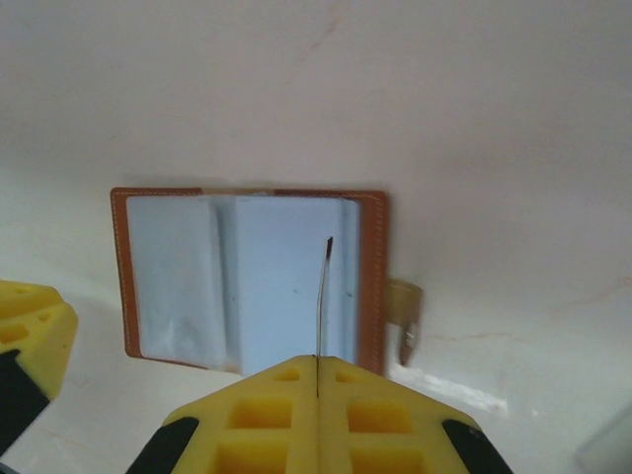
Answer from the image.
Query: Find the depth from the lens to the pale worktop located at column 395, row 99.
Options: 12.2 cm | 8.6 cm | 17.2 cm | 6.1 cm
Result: 17.2 cm
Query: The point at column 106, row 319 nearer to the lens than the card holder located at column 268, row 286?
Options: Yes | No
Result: No
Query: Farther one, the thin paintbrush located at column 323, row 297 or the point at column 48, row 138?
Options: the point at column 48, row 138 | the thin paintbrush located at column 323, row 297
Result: the point at column 48, row 138
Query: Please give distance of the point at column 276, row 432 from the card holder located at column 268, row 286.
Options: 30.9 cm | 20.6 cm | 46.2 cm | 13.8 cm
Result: 13.8 cm
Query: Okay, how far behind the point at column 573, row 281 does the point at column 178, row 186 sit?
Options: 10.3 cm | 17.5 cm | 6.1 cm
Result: 6.1 cm
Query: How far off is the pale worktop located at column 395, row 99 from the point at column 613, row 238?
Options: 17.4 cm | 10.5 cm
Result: 10.5 cm
